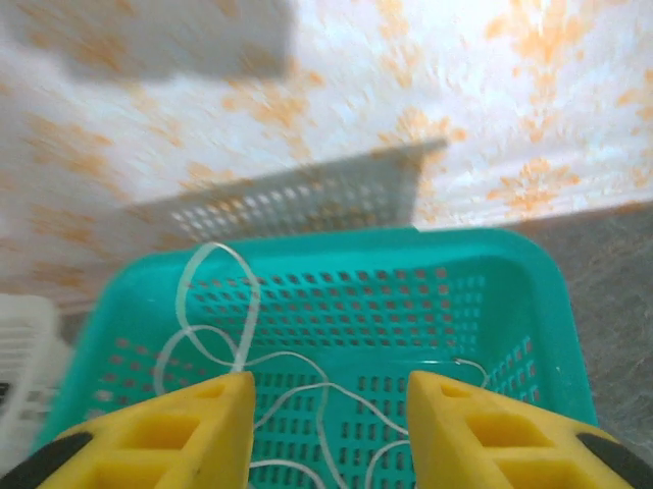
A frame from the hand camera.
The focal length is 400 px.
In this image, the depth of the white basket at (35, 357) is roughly 9.5 inches.
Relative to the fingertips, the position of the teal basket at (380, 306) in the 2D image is higher.
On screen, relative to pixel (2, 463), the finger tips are higher.
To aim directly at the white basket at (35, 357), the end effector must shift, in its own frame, down.
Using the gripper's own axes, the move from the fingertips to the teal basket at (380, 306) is 1.2 inches right, 2.7 inches down and 5.2 inches forward.
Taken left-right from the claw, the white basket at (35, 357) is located 7.1 inches left.
